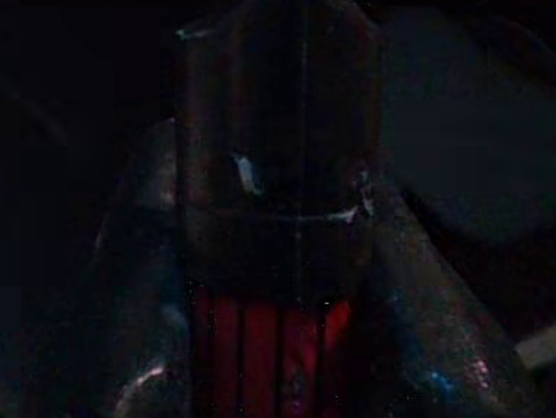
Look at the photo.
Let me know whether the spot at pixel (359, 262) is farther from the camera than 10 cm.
No.
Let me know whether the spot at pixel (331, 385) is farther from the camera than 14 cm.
No.
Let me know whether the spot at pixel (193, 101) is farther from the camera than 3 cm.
Yes.
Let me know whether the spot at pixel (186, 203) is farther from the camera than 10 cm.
No.
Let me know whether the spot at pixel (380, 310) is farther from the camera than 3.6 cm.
Yes.
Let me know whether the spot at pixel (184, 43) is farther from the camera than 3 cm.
Yes.
